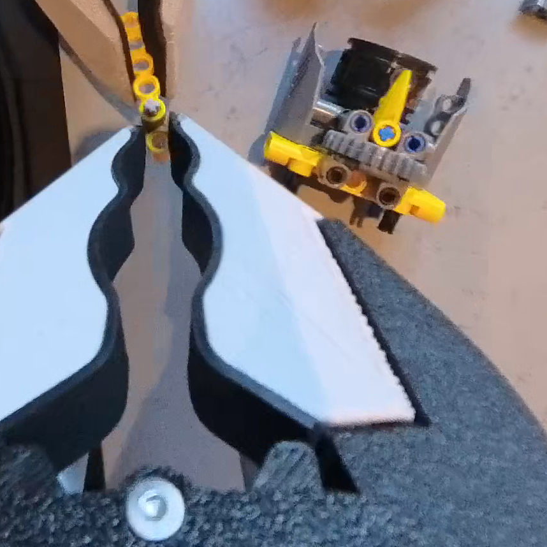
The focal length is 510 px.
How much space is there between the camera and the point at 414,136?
15.3 centimetres

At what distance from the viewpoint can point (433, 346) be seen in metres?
0.08

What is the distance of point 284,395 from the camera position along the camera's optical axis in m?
0.07

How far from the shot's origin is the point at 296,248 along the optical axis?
0.10 meters

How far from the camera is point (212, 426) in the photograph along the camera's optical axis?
3.20 inches

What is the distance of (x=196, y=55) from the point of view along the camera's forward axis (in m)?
0.18

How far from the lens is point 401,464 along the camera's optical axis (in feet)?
0.23

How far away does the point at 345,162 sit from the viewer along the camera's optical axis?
0.15m

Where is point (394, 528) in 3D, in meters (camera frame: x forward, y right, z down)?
(0.060, 0.011, 0.024)

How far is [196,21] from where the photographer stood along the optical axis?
184 mm

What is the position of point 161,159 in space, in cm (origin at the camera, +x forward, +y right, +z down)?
(18.4, -4.2, -4.3)

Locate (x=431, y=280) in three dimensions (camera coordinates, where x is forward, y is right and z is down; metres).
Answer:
(0.204, 0.053, -0.001)
